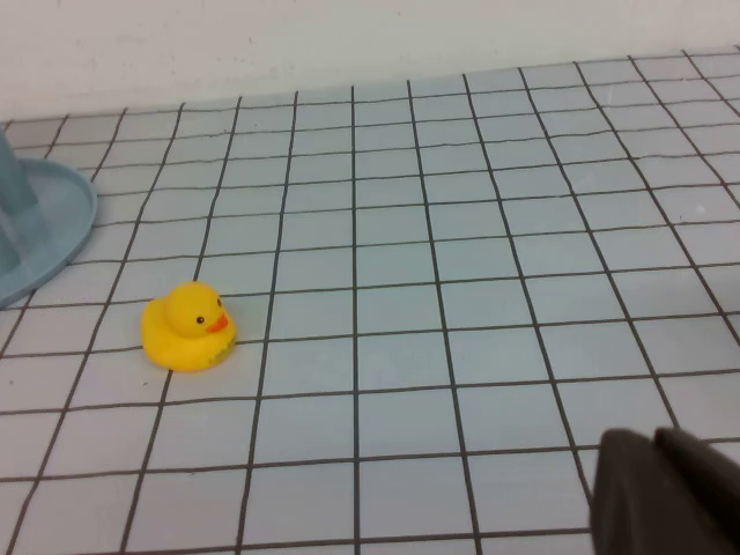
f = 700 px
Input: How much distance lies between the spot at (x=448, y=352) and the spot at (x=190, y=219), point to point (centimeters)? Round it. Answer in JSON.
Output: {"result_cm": 19}
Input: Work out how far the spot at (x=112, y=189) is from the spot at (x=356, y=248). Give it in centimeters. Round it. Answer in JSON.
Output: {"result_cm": 18}
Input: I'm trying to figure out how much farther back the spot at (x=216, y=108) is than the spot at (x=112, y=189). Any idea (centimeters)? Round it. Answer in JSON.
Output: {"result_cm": 8}
